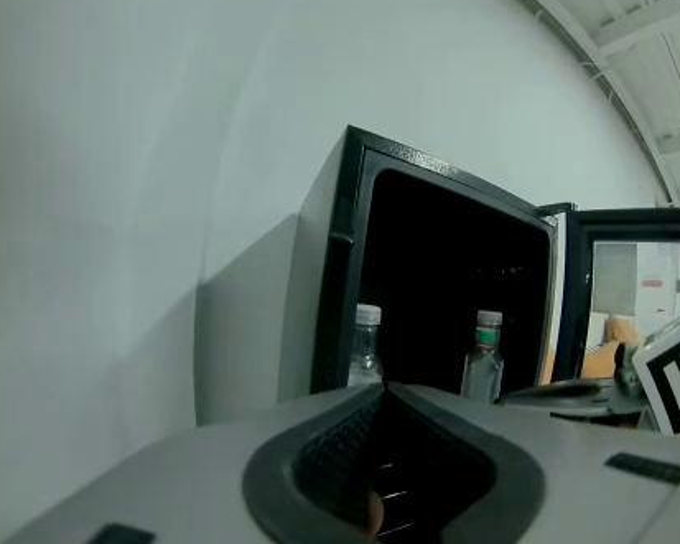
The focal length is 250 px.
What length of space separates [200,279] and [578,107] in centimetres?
204.2

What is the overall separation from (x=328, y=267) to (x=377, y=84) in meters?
0.651

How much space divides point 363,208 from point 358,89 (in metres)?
0.559

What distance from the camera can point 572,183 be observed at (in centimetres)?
86.5

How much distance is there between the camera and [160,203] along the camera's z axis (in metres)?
0.421

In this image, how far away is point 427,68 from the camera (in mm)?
632

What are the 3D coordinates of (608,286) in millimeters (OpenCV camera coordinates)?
(390, 25, 242)

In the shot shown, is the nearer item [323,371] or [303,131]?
[323,371]

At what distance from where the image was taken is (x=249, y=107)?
20.12 inches

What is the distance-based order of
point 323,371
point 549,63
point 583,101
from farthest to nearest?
point 583,101, point 549,63, point 323,371

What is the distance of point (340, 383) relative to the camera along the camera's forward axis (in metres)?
0.215

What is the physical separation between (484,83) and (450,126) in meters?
0.328

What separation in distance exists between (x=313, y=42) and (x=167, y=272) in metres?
0.679

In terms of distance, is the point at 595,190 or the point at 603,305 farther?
the point at 595,190

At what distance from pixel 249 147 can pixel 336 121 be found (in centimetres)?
22.3

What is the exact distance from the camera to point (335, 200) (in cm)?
21.8

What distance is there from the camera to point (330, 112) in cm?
56.4

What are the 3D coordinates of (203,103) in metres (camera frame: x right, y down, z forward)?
(-0.293, -0.340, 0.432)

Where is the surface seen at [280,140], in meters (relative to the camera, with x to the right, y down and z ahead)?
(-0.144, -0.301, 0.538)

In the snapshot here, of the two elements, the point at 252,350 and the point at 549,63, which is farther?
the point at 549,63

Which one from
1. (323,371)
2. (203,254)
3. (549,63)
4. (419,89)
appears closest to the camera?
(323,371)

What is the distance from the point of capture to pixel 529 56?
0.790 metres

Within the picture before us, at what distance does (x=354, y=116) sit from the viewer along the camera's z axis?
0.581 metres
